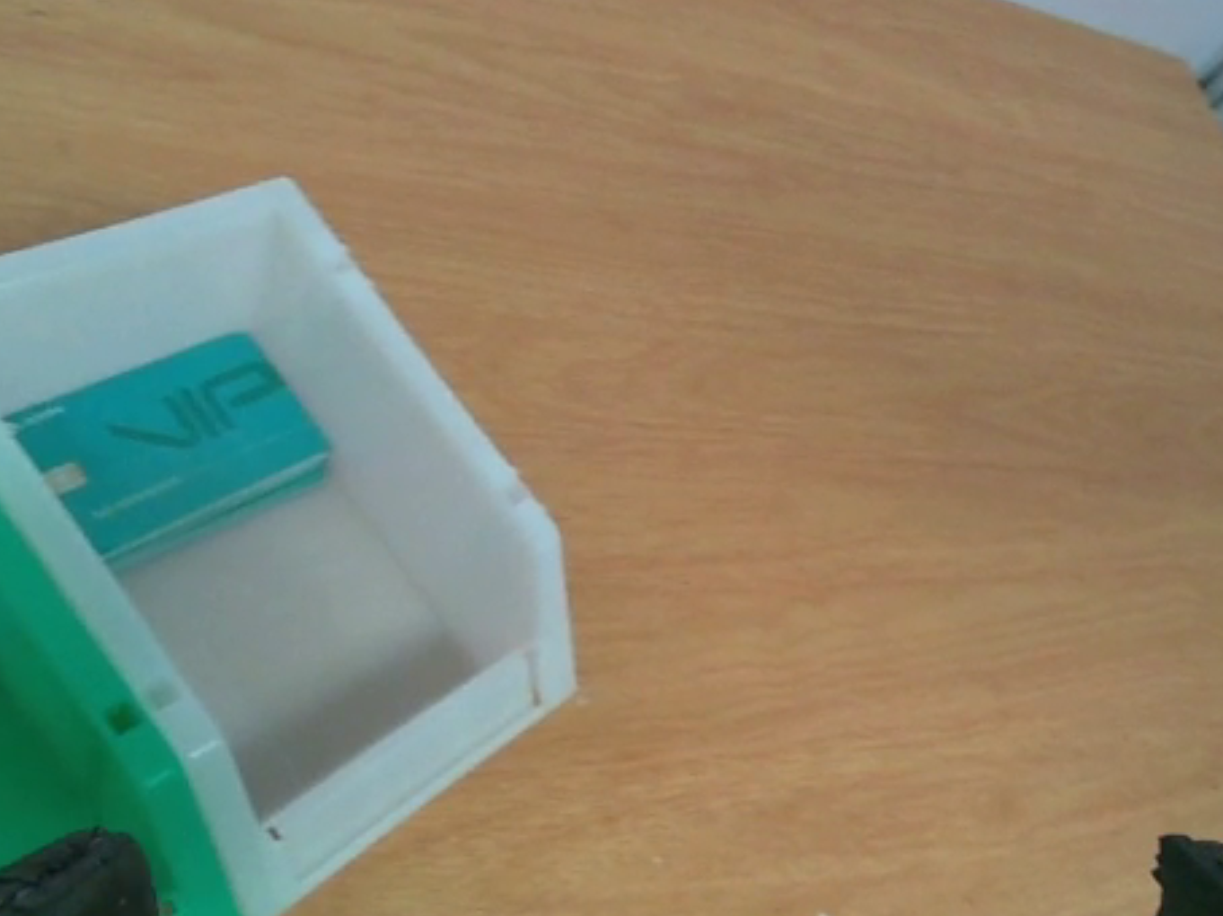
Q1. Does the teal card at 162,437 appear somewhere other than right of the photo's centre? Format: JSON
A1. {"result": "yes"}

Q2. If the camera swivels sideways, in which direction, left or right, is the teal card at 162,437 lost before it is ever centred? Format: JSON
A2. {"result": "right"}

